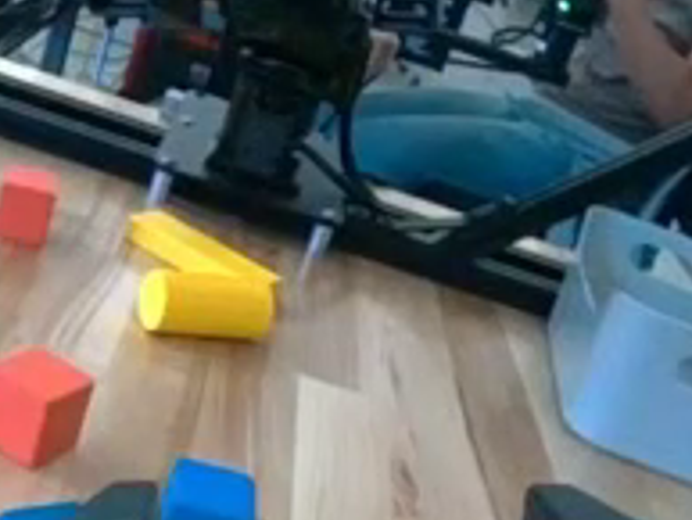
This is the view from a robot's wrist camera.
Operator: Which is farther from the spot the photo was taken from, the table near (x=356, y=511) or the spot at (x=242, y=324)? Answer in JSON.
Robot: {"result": "spot at (x=242, y=324)"}
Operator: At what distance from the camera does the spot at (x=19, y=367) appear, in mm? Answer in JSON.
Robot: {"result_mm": 422}
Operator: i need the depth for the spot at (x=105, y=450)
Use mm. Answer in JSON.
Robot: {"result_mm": 446}
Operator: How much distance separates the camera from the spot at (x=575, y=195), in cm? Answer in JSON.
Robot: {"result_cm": 76.1}
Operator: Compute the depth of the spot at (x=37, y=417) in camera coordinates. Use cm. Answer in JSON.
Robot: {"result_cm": 41.3}
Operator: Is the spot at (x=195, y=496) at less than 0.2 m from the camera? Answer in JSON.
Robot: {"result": false}
